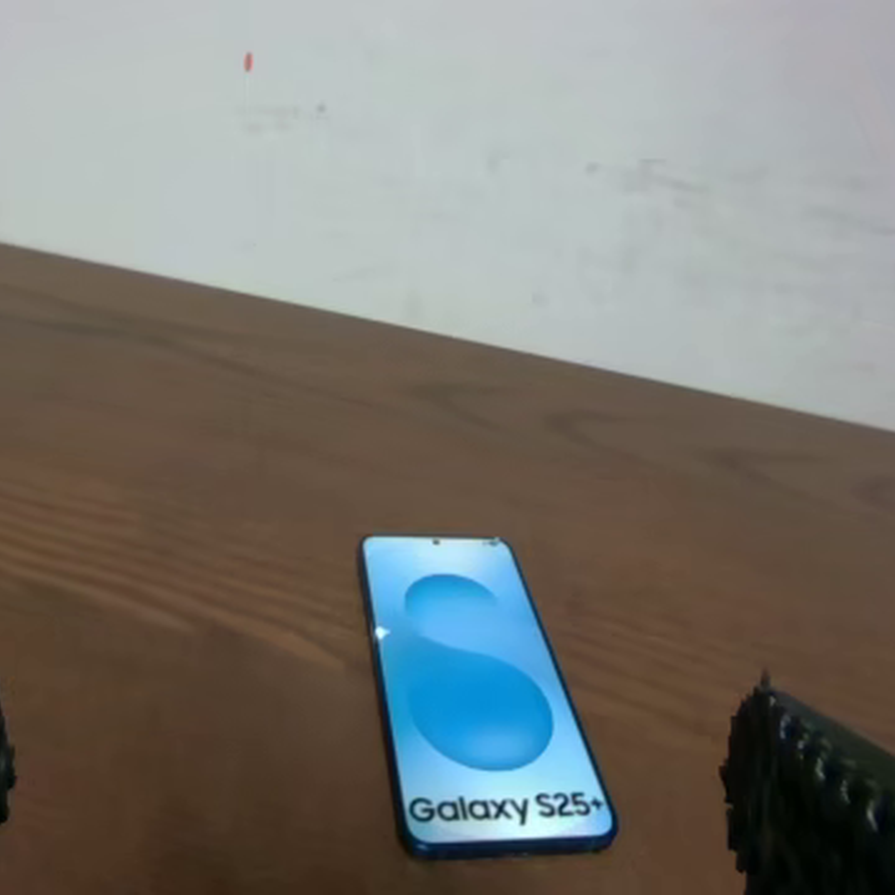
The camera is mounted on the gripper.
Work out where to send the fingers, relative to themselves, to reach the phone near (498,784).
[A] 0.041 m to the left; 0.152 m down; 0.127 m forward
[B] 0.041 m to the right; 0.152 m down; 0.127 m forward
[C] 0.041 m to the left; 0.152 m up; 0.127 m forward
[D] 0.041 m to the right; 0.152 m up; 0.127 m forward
[B]
